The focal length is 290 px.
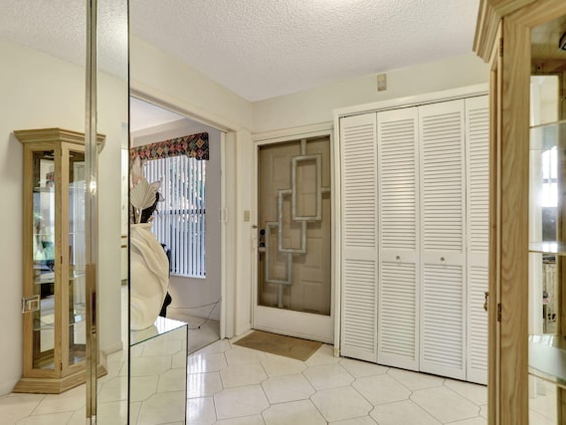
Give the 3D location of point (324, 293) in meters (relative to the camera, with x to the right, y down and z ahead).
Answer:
(0.43, 0.84, 2.98)

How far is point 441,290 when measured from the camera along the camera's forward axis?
2245mm

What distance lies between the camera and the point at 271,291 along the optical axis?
10.7ft

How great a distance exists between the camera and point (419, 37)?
211 cm

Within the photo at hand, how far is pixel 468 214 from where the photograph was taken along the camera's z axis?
2.17 m

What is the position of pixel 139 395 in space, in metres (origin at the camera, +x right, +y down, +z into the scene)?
(-0.65, 0.83, 1.27)

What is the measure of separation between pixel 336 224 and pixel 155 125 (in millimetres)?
3004

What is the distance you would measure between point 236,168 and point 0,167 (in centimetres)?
241

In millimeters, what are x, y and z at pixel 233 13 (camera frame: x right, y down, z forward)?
(-319, -1264, 1803)

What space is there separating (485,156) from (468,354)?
1.46 metres

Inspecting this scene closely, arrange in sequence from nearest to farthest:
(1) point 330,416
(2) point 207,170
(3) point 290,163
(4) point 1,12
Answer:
1. (4) point 1,12
2. (1) point 330,416
3. (3) point 290,163
4. (2) point 207,170

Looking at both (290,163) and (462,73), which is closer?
(462,73)

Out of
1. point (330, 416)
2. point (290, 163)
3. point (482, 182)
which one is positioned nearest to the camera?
point (330, 416)

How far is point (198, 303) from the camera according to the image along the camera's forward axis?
12.4 ft

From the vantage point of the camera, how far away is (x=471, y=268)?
2158 millimetres

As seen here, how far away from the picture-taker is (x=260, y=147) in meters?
3.34

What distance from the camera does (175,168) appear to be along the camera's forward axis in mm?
4032

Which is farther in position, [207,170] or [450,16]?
[207,170]

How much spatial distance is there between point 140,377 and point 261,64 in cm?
237

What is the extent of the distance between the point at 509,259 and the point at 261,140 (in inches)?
106

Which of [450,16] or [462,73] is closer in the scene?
[450,16]

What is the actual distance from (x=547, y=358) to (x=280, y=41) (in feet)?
7.43

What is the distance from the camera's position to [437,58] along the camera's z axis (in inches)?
94.3
